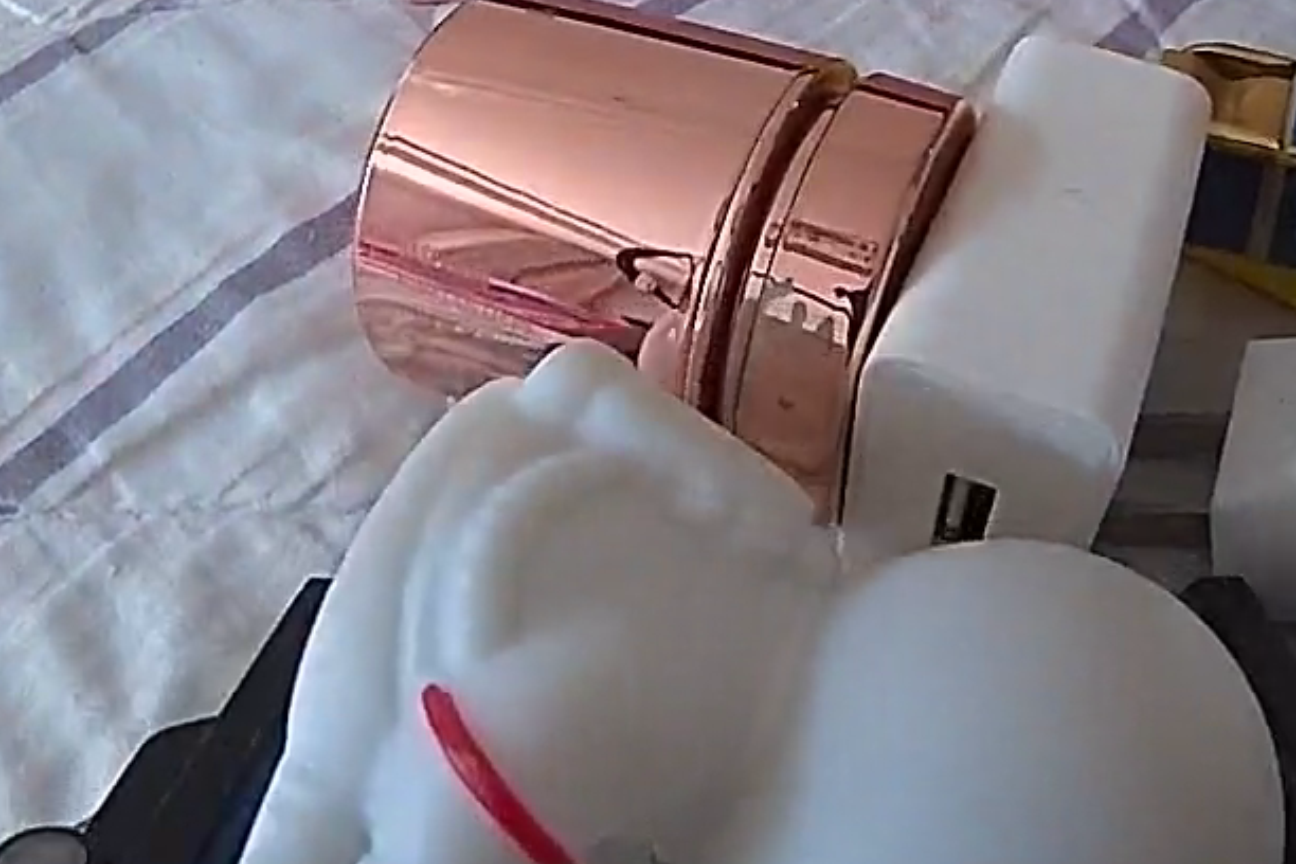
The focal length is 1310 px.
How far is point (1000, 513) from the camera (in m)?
0.107
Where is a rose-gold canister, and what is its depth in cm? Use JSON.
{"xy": [716, 206], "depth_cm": 11.5}
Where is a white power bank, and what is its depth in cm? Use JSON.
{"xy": [1011, 358], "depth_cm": 10.5}
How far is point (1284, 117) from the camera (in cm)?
13.5
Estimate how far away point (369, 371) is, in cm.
14.7
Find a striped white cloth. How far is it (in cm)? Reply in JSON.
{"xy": [1, 405], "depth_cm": 14.2}
